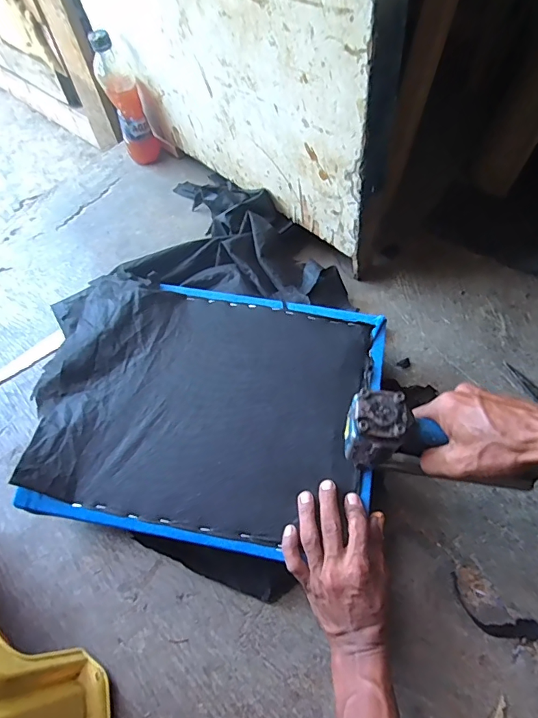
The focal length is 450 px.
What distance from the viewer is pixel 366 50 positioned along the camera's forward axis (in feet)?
1.38

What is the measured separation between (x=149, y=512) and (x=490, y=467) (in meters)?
0.35

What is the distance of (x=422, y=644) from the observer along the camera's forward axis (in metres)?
0.49

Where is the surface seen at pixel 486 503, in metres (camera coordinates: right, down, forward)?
(0.268, 0.177, 0.553)

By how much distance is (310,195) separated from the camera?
0.64 metres

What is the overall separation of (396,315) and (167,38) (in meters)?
0.51

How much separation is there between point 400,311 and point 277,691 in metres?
0.51

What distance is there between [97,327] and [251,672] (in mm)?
436

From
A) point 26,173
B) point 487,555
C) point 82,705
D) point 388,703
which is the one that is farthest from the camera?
point 26,173

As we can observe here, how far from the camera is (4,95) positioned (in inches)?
47.62

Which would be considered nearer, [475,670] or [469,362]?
[475,670]

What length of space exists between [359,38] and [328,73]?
2.26 inches

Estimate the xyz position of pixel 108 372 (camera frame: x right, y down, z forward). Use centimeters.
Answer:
(-20.2, 1.8, 56.4)

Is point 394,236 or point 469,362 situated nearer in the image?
point 469,362

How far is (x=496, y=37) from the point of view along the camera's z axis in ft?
2.37

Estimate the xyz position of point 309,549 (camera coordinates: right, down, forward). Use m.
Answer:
(0.041, 0.194, 0.456)

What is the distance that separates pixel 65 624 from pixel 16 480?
179 mm

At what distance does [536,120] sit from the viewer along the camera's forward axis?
650mm

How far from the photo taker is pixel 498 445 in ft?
1.18

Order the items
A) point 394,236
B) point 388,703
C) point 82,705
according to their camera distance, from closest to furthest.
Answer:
1. point 388,703
2. point 82,705
3. point 394,236

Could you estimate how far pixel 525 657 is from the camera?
48.0cm

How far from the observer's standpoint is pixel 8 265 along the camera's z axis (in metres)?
0.77
